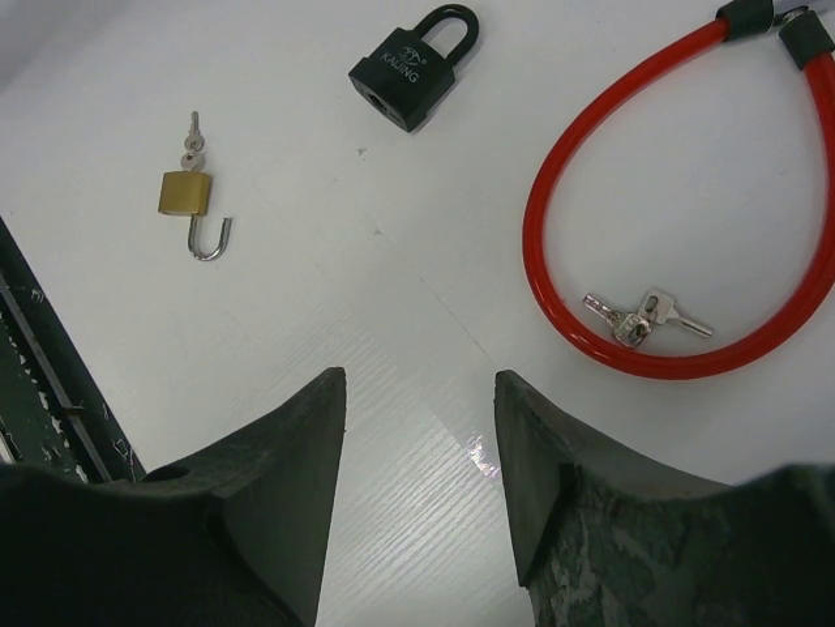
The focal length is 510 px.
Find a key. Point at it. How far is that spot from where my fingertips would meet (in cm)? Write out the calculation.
Where the fingertips would meet: at (419, 383), depth ~ 14.9 cm
Key: at (659, 306), depth ~ 28.8 cm
Ahead = object depth - fingertip depth = 28.8 - 14.9 = 13.9 cm
Right of the fingertips ~ 13.5 cm
Down from the fingertips ~ -2.6 cm
Distance = sqrt(ahead**2 + right**2 + down**2) = sqrt(13.9**2 + 13.5**2 + (-2.6)**2) = 19.6 cm
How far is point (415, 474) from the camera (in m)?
0.311
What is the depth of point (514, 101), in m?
0.331
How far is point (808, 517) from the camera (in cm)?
3.3
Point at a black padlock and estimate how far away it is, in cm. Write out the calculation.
Position in the image: (405, 79)
Edge pixels: (395, 31), (450, 86)
Apparent size = sqrt((450 - 395)**2 + (86 - 31)**2) = 78 px
Real size ~ 5.2 cm
Distance from the camera = focal length * real size / apparent size = 510 * 5.2 / 78 = 34.0 cm
